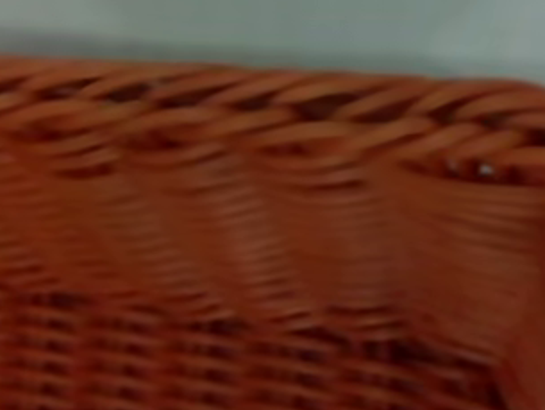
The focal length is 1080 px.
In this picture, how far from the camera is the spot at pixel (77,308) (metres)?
About 0.310 metres
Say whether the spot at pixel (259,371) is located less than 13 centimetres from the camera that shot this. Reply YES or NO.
NO
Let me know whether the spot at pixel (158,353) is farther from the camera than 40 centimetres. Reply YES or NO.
NO
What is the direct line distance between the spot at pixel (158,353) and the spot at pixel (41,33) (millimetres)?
About 106 millimetres
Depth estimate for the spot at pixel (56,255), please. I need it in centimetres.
About 29.3 centimetres
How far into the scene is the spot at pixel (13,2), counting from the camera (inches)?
About 13.3 inches
